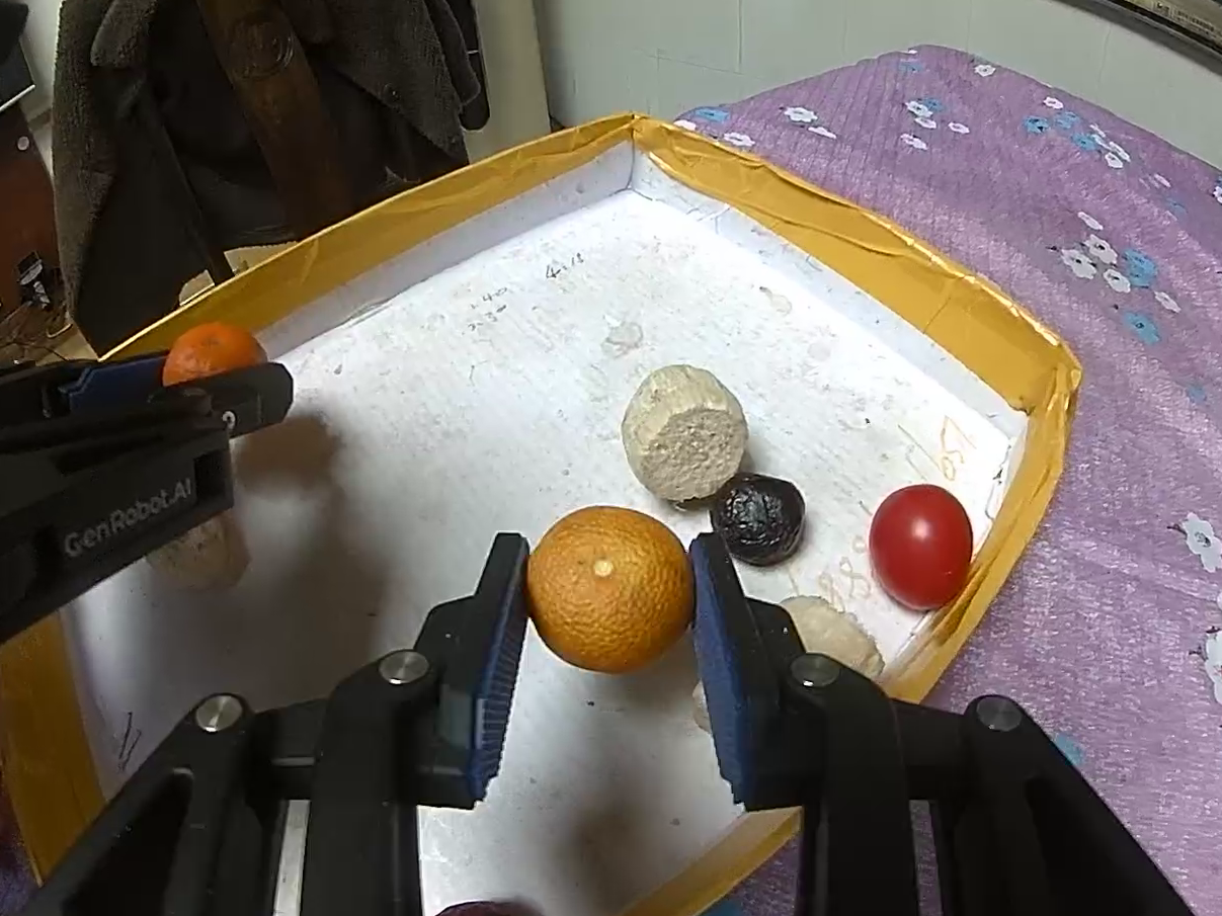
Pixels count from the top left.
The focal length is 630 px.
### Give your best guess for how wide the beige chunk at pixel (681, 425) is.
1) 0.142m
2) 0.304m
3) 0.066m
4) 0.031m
4

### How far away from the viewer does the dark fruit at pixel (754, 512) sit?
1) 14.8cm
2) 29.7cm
1

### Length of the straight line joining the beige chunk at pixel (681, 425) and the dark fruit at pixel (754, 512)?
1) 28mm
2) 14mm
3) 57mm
1

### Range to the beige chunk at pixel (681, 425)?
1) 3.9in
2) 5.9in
2

